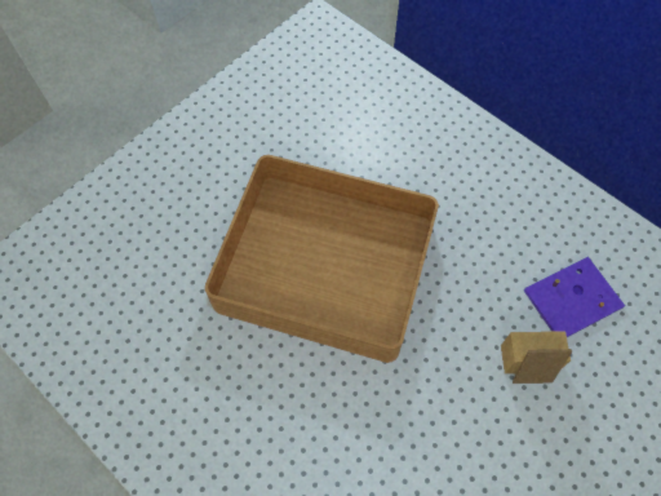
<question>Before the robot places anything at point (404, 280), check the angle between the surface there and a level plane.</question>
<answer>approx. 0°</answer>
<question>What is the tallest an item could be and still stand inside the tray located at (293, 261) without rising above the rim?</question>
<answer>approx. 65 mm</answer>
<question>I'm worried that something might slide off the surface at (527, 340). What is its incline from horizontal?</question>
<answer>approx. 0°</answer>
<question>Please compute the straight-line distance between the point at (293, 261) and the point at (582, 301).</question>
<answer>approx. 462 mm</answer>
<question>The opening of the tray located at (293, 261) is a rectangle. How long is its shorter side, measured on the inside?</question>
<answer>approx. 255 mm</answer>
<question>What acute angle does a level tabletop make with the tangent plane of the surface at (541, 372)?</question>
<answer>approx. 80°</answer>
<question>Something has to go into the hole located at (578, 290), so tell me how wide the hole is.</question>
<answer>approx. 18 mm</answer>
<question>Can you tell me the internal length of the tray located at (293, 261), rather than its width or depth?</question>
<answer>approx. 295 mm</answer>
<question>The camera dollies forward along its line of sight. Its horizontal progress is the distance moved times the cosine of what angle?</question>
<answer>approx. 64°</answer>
